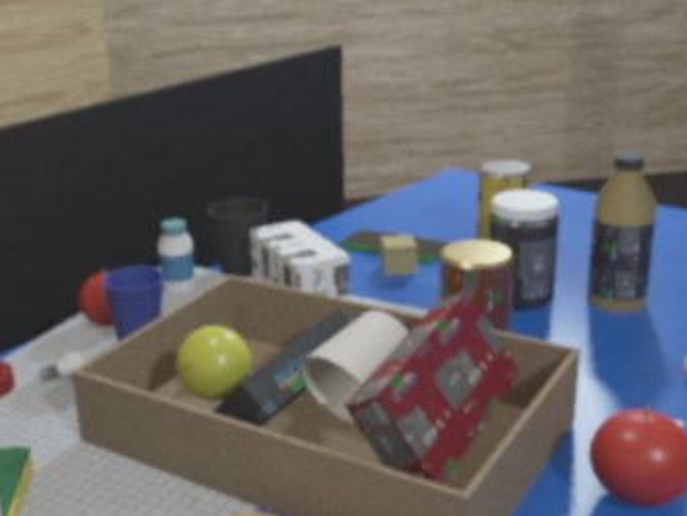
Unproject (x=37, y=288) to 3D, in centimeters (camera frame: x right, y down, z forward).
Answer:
(-45.5, 4.6, 136.5)

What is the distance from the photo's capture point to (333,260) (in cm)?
109.9

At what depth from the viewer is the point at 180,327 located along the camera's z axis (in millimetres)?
989

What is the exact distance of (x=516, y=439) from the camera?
0.767 metres

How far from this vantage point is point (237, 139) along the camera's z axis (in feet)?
5.334

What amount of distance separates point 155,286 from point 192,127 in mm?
567

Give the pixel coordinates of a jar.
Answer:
(531,243)

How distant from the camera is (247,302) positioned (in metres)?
1.061

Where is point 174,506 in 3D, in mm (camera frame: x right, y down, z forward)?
(-143, 210, 790)

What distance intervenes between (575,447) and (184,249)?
53.4cm

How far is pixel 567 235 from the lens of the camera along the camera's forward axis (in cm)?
138.5

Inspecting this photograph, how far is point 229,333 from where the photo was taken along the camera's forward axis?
0.872 m

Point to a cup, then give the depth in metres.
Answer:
(353, 355), 0.811 metres

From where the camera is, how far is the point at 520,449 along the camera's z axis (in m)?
0.782
